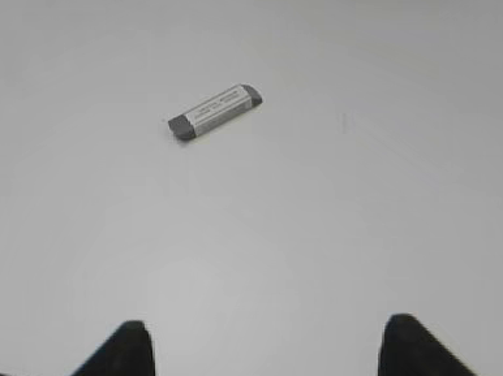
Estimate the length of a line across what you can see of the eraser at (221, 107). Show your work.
Physical size: about 6.0 cm
Endpoints: (174, 133), (255, 90)
Apparent size = sqrt((255 - 174)^2 + (133 - 90)^2) = 92 px
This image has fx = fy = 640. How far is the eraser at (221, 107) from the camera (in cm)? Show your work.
Distance = focal length * physical size / apparent size = 640 * 6.0 / 92 = 41.7 cm
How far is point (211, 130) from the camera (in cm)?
41.6
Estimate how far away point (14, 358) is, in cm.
35.0
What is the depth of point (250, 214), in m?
0.385
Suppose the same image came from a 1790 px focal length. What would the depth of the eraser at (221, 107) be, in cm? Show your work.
Distance = focal length * physical size / apparent size = 1790 * 6.0 / 92 = 116.7 cm
